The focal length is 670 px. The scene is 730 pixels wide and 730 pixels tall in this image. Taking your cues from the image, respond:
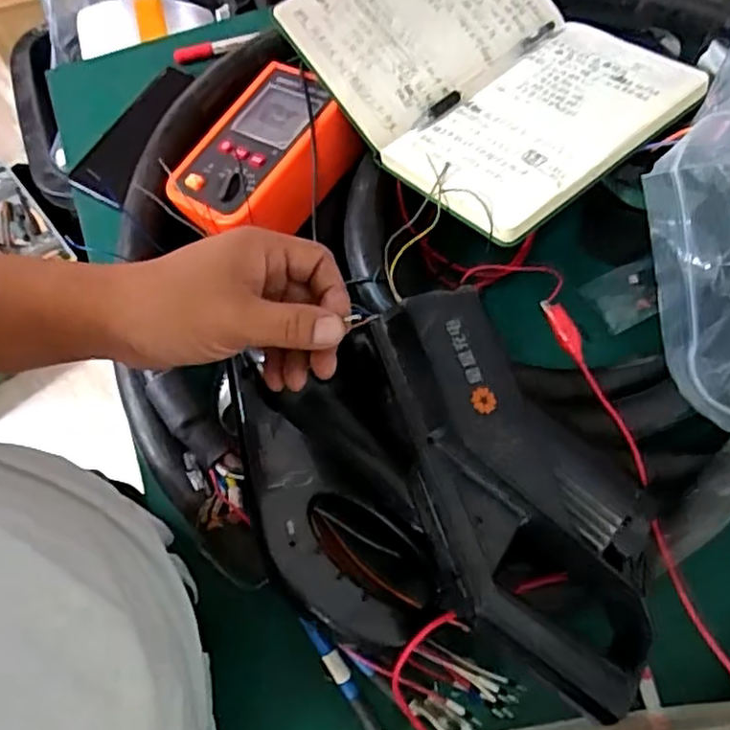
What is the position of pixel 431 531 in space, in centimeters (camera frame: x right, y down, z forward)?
(4.0, 10.0, 40.4)

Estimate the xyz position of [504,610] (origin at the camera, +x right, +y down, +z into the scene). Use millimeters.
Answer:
(77, 136, 372)

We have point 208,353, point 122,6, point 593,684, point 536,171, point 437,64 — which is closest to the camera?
point 208,353

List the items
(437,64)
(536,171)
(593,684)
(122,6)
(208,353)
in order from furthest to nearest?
(122,6) → (437,64) → (536,171) → (593,684) → (208,353)

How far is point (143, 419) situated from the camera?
50.8cm

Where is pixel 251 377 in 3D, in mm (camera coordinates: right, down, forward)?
(-78, 9, 460)

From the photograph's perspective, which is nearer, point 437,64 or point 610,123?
point 610,123

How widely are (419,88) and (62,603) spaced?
44.3cm

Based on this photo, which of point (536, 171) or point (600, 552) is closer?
point (600, 552)

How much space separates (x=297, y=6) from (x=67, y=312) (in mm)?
340

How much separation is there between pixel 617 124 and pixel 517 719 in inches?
16.35

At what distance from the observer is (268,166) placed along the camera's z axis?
1.756 feet

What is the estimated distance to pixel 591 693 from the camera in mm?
370

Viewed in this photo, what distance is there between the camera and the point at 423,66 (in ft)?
1.759

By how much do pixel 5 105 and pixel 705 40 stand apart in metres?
1.777

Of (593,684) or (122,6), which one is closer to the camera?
(593,684)

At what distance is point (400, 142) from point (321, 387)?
0.214 meters

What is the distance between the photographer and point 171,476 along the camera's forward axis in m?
0.494

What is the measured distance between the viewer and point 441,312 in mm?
400

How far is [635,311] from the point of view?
54.6 cm

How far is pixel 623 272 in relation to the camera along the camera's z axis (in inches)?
22.55

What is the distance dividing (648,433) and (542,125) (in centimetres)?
23.8

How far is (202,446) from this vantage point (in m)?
0.489
